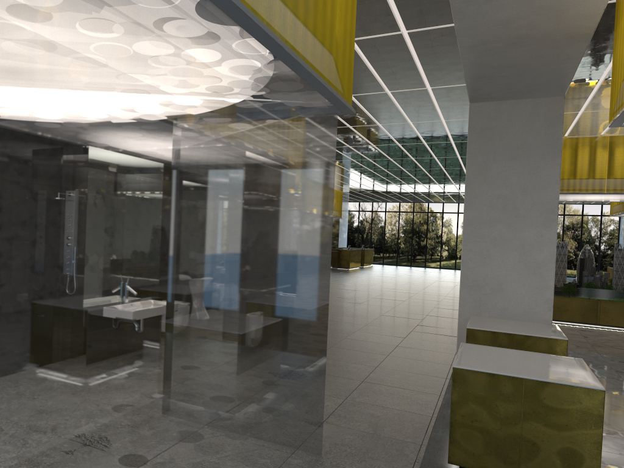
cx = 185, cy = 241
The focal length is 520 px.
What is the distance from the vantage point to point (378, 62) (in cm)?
1013

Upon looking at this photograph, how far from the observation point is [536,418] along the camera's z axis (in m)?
5.17

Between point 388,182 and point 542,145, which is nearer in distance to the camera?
point 542,145

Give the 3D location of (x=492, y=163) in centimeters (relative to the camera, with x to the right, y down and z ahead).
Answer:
(625, -161, 1059)

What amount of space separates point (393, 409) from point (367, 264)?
3977 cm

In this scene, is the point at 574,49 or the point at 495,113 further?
the point at 495,113

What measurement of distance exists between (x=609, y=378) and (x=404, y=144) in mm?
10687

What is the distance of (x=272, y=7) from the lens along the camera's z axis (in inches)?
147

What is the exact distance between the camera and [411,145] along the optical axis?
742 inches

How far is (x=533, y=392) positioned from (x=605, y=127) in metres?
13.6

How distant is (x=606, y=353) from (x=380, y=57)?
9.09 metres

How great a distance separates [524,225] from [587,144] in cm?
856

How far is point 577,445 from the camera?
4999mm

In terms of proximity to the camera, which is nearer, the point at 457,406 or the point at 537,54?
the point at 457,406

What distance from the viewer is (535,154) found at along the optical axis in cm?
1021

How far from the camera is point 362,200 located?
4745 cm

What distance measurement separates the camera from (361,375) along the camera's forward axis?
9.38 m

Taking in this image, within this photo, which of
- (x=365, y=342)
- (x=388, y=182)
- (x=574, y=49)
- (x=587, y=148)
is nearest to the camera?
(x=574, y=49)

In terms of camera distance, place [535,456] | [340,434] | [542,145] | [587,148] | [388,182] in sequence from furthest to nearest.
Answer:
1. [388,182]
2. [587,148]
3. [542,145]
4. [340,434]
5. [535,456]

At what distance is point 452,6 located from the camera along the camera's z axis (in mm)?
6382

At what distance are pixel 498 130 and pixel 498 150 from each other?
0.41 m

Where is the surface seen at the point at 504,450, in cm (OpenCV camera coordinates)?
(325, 213, 531)

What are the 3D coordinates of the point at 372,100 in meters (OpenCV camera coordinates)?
(4.66, -3.52, 12.97)
